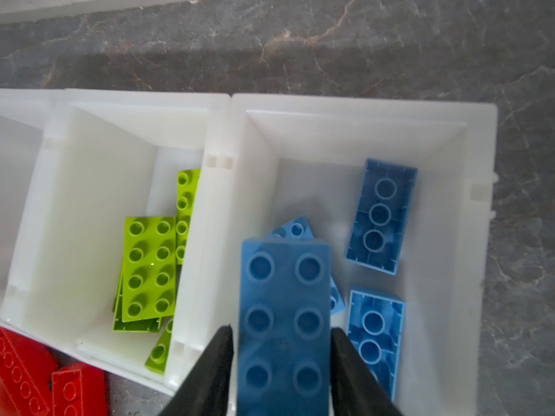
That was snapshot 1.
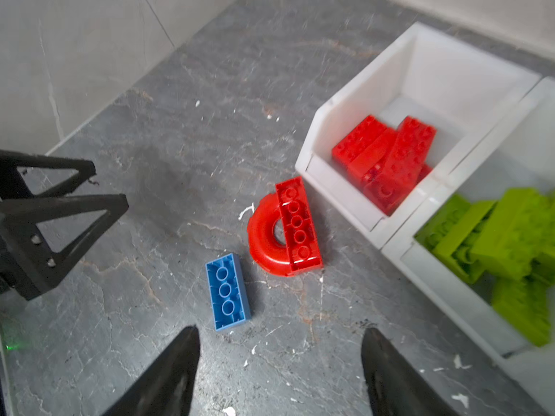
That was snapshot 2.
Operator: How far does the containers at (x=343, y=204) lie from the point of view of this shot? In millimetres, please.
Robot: 238
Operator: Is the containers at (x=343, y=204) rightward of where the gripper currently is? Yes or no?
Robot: yes
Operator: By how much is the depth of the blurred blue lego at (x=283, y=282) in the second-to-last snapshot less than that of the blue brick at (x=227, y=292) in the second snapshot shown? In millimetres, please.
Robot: 174
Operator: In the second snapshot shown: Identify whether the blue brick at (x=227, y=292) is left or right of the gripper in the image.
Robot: left
